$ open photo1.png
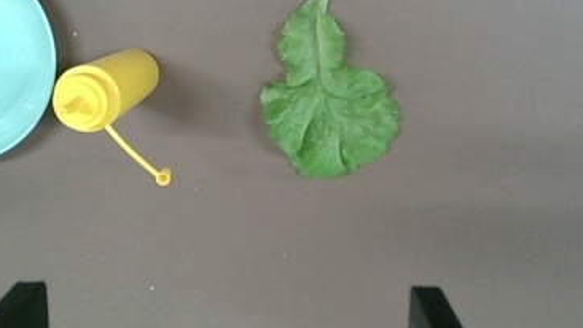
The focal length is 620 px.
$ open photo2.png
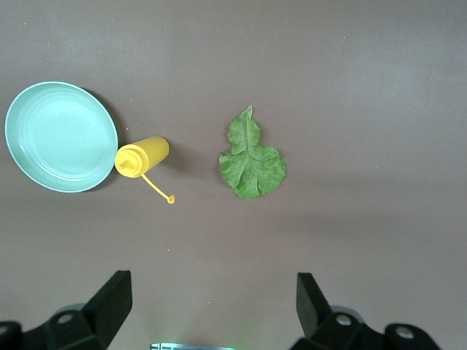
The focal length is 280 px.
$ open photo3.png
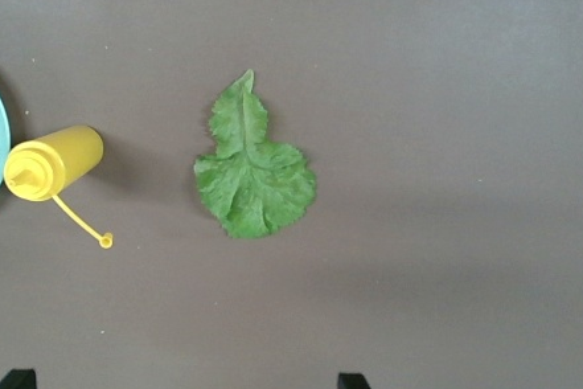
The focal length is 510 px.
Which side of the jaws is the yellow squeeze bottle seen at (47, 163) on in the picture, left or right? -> left
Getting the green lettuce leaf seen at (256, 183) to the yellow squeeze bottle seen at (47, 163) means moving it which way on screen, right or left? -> left
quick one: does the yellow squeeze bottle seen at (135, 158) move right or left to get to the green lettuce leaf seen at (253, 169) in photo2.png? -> right
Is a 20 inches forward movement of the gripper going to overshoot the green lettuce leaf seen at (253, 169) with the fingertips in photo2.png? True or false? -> true
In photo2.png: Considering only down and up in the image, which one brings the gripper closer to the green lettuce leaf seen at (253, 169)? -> up
